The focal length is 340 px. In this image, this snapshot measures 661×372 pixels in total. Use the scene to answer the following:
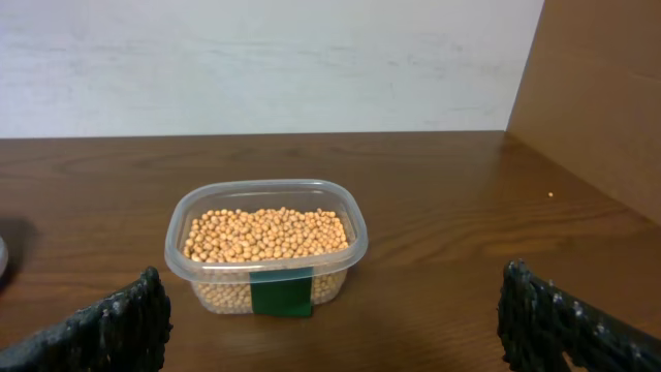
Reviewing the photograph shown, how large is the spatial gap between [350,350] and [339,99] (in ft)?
1.446

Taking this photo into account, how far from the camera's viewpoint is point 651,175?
17.44 inches

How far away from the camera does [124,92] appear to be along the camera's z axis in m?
0.527

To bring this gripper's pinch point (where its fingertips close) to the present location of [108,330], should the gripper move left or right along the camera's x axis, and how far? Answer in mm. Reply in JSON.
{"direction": "left", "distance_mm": 46}

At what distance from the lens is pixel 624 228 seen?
41.2 centimetres

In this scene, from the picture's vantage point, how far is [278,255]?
9.99 inches

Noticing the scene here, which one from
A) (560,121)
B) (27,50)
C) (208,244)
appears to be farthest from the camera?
(560,121)

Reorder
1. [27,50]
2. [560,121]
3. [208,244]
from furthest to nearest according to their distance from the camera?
[560,121]
[27,50]
[208,244]

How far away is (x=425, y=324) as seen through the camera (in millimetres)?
281

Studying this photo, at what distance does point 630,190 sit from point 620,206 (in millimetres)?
32

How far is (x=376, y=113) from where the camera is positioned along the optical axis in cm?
62.5

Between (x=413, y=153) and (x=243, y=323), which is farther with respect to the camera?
(x=413, y=153)

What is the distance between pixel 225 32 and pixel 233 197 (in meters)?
0.322

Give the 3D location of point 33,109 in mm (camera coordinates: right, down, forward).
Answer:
(-456, -117, 515)

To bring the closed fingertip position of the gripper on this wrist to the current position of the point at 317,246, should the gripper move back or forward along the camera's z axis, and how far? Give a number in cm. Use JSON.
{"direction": "forward", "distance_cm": 17.1}

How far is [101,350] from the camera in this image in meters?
0.067

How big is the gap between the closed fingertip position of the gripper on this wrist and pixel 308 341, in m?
0.191

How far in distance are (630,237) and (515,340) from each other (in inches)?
17.30

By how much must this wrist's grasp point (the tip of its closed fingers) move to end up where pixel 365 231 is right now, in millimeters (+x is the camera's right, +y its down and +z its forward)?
(30, 3, 169)

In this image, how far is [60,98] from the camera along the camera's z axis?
1.686ft

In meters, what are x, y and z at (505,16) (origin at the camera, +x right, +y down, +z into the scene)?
(0.311, -0.294, 0.580)

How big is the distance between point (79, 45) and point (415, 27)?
1.707ft

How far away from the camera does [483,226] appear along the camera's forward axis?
0.403 m

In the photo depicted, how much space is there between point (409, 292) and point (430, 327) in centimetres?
3.7

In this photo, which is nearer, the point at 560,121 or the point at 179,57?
the point at 179,57

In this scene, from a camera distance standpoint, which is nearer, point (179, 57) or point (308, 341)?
point (308, 341)

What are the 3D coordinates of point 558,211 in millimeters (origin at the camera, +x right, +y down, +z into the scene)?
(306, 36, 440)
